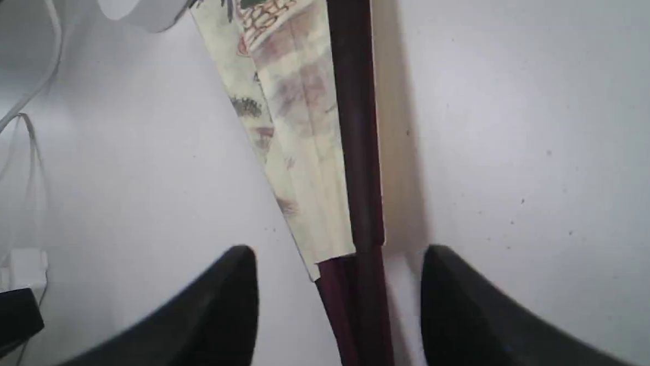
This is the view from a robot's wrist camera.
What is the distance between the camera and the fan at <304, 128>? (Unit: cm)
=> Roughly 21.5 centimetres.
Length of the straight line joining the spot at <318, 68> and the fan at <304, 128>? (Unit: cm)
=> Close to 2.8 centimetres.
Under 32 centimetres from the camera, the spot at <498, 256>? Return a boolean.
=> True
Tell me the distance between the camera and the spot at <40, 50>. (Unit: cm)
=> It's about 64.6 centimetres away.
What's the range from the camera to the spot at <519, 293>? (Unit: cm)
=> Approximately 16.6 centimetres.
